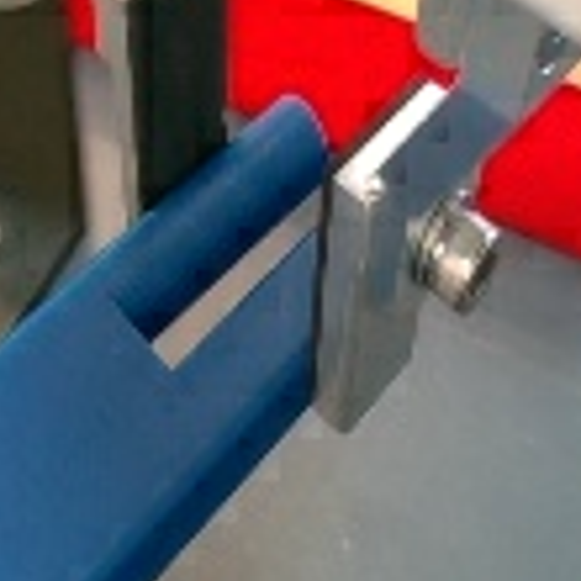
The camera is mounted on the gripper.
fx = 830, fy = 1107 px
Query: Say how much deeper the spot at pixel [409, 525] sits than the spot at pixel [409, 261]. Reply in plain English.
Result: Roughly 11.4 centimeters.
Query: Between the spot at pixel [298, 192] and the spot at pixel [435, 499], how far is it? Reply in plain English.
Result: 10.8 centimeters
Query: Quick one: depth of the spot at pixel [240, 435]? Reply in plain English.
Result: About 13.5 centimeters.
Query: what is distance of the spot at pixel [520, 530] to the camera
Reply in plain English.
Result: Roughly 24.6 centimeters from the viewpoint.
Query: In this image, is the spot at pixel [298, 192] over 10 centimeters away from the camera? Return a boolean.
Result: true
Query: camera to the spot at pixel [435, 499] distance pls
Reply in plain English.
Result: The depth is 24.9 centimeters.
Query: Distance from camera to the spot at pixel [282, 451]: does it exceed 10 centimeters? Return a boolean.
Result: true
